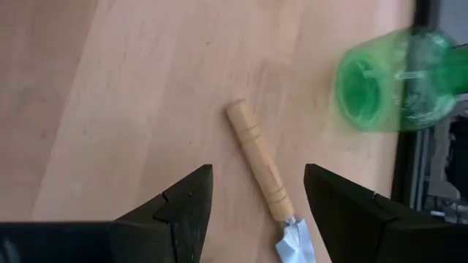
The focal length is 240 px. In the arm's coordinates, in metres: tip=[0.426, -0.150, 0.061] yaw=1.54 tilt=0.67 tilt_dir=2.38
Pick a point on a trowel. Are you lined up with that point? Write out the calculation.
Trowel: at (295, 248)
Spot straight below the gripper: (211, 168)
Offset right in the image ≈ 0.067 m
Offset up in the image ≈ -0.061 m
Image right, in the arm's axes = (cos(yaw), sin(yaw)) = (cos(1.54), sin(1.54)) = (0.031, 1.000)
Image up, in the arm's axes = (-sin(yaw), cos(yaw)) = (-1.000, 0.031)
Move = offset right × image right + offset up × image up = 0.067 × (0.031, 1.000) + (-0.061) × (-1.000, 0.031) = (0.063, 0.065) m
Target = tip + move = (0.426, -0.150) + (0.063, 0.065) = (0.489, -0.085) m
Length of the move = √(0.063² + 0.065²) = 0.091 m
Lined up (within 0.02 m)? 0.091 ≥ 0.02, so no
